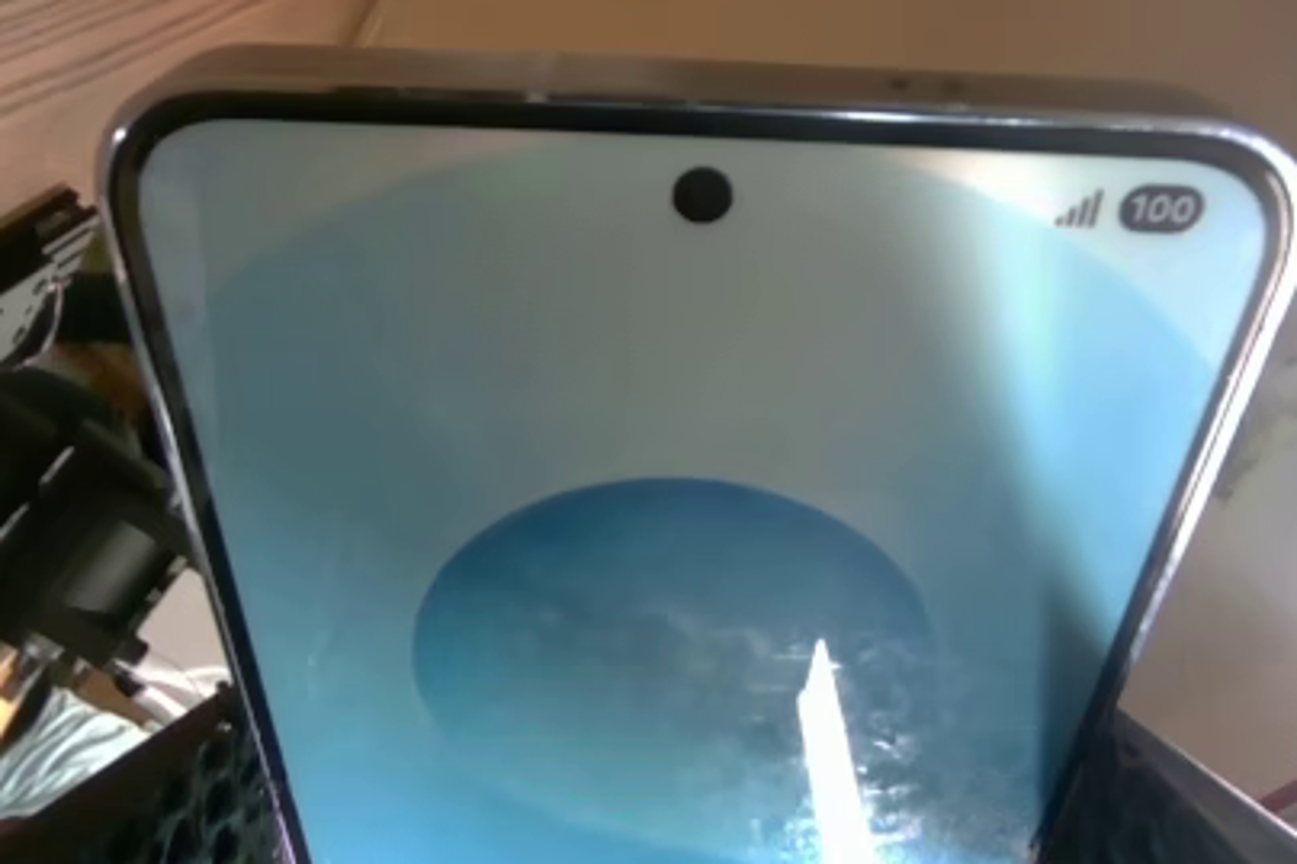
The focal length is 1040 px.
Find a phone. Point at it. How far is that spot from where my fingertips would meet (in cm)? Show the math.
Where the fingertips would meet: at (660, 741), depth ≈ 9.5 cm
Phone: at (701, 374), depth ≈ 6.9 cm
Forward = object depth - fingertip depth = 6.9 - 9.5 = -2.6 cm
Right of the fingertips ≈ 0.3 cm
Down from the fingertips ≈ -3.4 cm
Distance = √(forward² + right² + down²) = √((-2.6)² + 0.3² + (-3.4)²) = 4.3 cm
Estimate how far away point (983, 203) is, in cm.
6.3
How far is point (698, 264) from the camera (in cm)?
6.5
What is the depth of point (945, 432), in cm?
7.1
